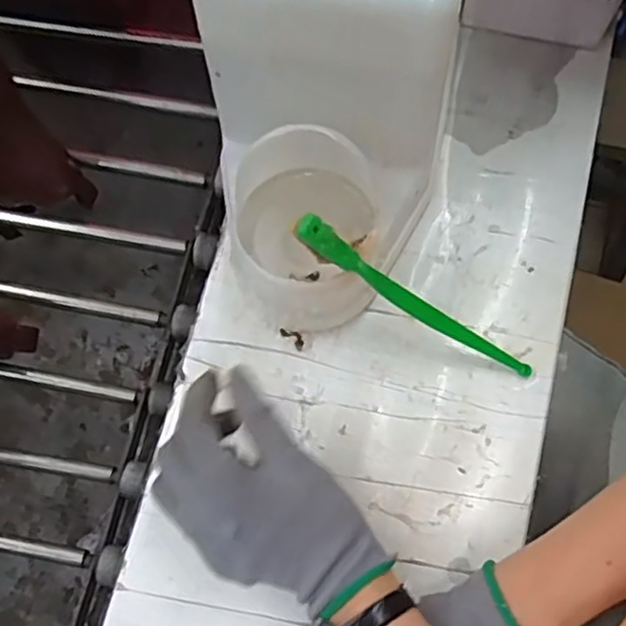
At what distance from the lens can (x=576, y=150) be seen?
49.6cm

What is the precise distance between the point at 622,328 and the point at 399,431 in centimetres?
71.6

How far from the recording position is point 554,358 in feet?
1.43

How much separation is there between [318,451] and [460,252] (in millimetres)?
165

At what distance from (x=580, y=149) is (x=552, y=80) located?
0.187 ft

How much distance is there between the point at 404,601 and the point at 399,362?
0.537ft

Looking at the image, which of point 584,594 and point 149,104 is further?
point 149,104

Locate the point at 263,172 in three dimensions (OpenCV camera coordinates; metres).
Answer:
(-0.030, -0.081, 0.440)

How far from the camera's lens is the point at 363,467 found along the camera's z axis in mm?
411

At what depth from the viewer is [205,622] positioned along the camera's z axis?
1.236 feet

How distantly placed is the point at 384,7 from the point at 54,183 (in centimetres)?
28.7

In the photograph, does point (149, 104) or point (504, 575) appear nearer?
point (504, 575)

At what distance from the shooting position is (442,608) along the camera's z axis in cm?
34.8

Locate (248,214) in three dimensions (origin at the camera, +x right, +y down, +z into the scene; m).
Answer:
(-0.039, -0.056, 0.433)

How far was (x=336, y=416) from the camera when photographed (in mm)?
425

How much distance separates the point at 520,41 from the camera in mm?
535

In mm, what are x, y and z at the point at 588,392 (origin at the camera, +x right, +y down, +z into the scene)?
(201, 61, 489)

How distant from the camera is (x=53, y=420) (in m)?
0.64

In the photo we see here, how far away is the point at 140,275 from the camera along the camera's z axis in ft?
2.24

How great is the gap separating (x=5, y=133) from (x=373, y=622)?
15.87 inches
